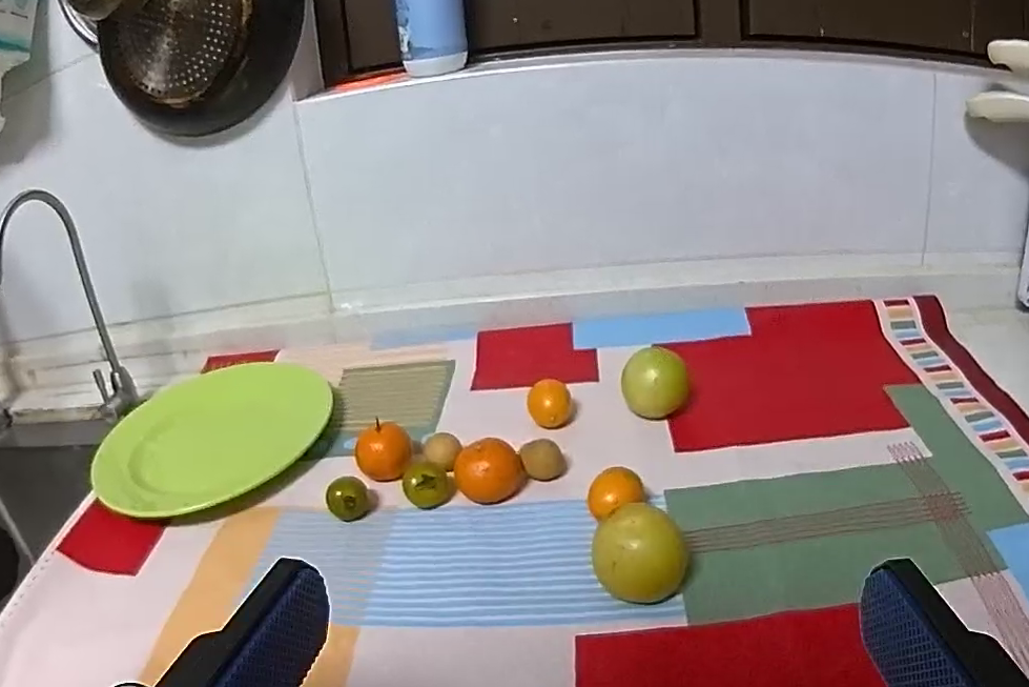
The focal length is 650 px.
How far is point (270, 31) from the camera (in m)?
0.440
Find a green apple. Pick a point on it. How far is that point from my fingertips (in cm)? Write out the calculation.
Where the fingertips would meet: at (600, 548), depth ≈ 12.9 cm
Green apple: at (652, 379), depth ≈ 45.0 cm
Ahead = object depth - fingertip depth = 45.0 - 12.9 = 32.1 cm
Right of the fingertips ≈ 3.8 cm
Down from the fingertips ≈ -3.0 cm
Straight-line distance = √(ahead² + right² + down²) = √(32.1² + 3.8² + (-3.0)²) = 32.5 cm
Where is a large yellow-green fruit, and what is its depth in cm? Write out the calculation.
Position in the image: (640, 559)
Edge pixels: (639, 502), (639, 603)
Size in the image = 603 - 502 = 101 px
Physical size ≈ 5.0 cm
Depth = focal length × physical size / size in the image = 650 × 5.0 / 101 = 32.2 cm
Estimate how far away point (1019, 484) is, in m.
0.361
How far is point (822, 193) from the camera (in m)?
0.561
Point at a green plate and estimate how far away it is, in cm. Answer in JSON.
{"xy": [214, 436], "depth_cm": 47.0}
